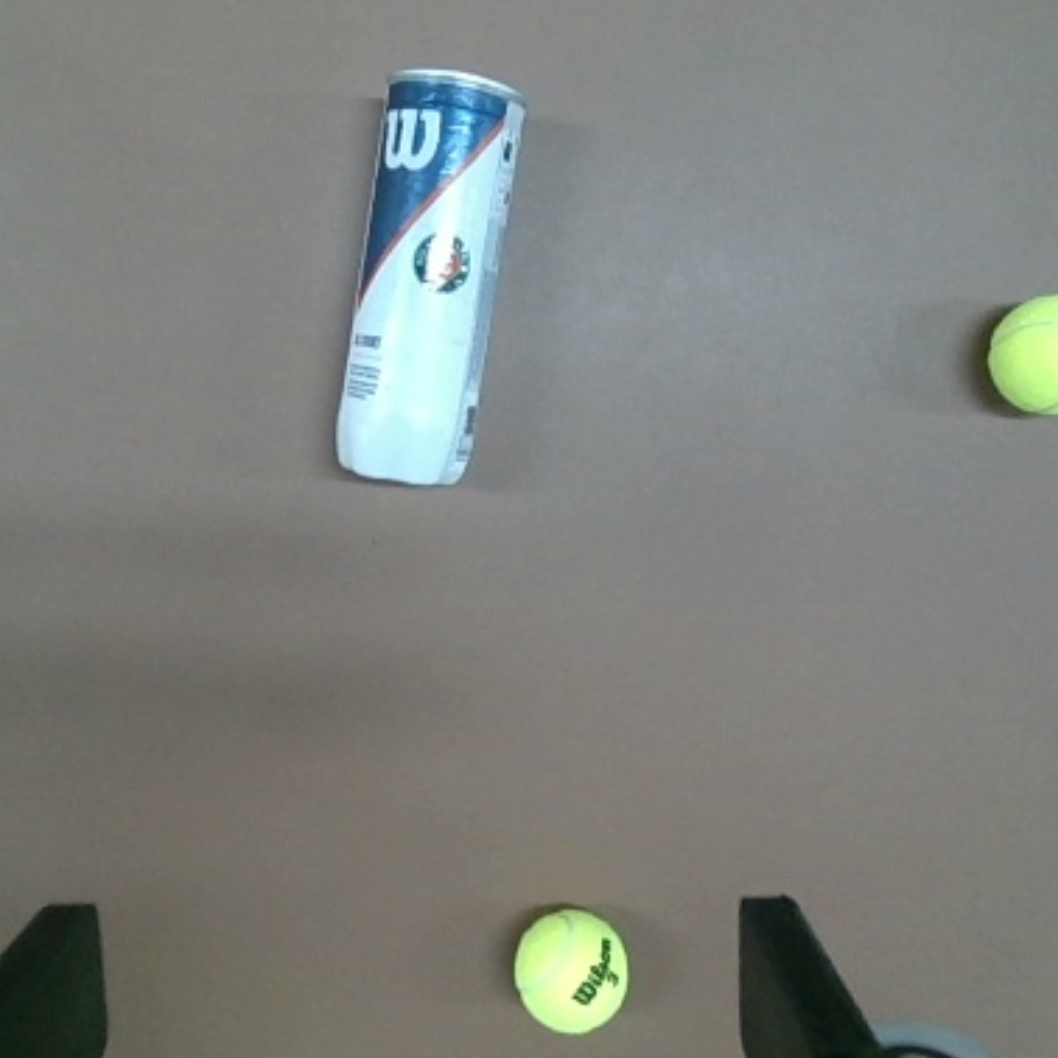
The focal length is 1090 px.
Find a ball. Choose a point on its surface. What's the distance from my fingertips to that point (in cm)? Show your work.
Where the fingertips would meet: at (421, 916), depth ≈ 16.4 cm
Ball: at (1056, 348), depth ≈ 57.9 cm
Forward = object depth - fingertip depth = 57.9 - 16.4 = 41.5 cm
Right of the fingertips ≈ 31.4 cm
Down from the fingertips ≈ -15.3 cm
Distance = √(forward² + right² + down²) = √(41.5² + 31.4² + (-15.3)²) = 54.2 cm
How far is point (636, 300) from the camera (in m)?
0.626
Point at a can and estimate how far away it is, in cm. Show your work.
Location: (446, 160)
Edges: (399, 479), (460, 72)
Size in pixels = √((460 - 399)² + (479 - 72)²) = 412 px
Actual size ≈ 20.8 cm
Distance = focal length × actual size / size in pixels = 1090 × 20.8 / 412 = 55.0 cm
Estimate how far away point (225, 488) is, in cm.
63.5
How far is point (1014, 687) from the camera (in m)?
0.662
